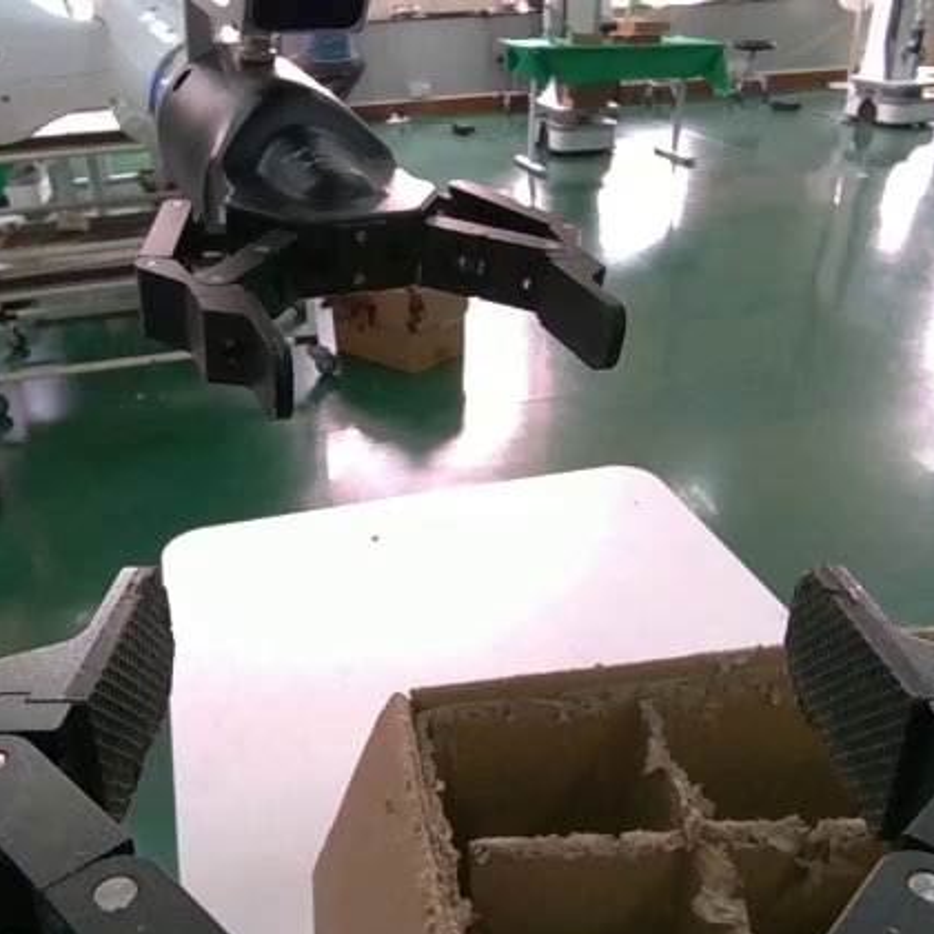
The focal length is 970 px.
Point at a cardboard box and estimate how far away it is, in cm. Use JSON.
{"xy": [400, 327], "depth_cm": 324.2}
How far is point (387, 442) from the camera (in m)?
2.899
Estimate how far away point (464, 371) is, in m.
3.299
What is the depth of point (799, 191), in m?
4.947
